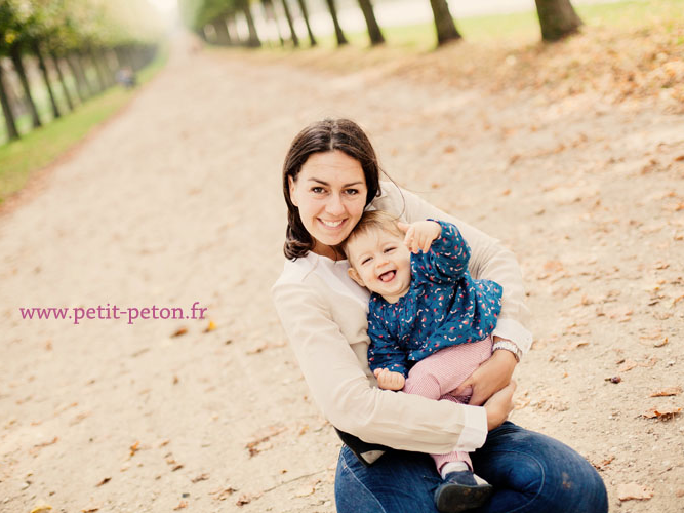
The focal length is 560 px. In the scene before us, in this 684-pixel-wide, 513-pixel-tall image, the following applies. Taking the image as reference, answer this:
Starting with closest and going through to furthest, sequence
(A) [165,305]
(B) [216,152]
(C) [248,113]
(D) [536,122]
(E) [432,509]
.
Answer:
(E) [432,509] < (A) [165,305] < (D) [536,122] < (B) [216,152] < (C) [248,113]

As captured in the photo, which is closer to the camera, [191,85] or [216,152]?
[216,152]

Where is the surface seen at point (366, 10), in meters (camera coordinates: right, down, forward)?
(0.85, -8.39, 18.95)

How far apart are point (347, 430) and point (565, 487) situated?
0.86 m

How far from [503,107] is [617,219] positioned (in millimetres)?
4878

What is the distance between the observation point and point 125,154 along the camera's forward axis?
15.5m

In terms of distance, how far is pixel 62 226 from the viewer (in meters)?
10.5

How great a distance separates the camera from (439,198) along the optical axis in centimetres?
672

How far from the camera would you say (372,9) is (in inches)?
747

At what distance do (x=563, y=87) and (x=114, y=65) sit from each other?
2298 inches

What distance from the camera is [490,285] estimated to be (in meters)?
2.68

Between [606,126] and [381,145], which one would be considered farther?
[381,145]

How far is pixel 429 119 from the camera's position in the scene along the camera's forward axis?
1011cm

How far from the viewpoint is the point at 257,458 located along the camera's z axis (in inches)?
145

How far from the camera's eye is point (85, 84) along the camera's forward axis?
4048 cm

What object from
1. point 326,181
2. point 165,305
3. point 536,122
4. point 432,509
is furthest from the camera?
point 536,122

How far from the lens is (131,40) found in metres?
53.8

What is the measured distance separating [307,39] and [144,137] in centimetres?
2118

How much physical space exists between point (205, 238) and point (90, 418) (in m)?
3.69

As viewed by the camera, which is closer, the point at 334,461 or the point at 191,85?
the point at 334,461

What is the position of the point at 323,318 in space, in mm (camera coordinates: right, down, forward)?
(-78, 266, 2380)

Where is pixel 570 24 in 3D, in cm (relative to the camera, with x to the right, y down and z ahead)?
(442, -449, 1062)

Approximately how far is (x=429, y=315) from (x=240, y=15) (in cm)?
6445
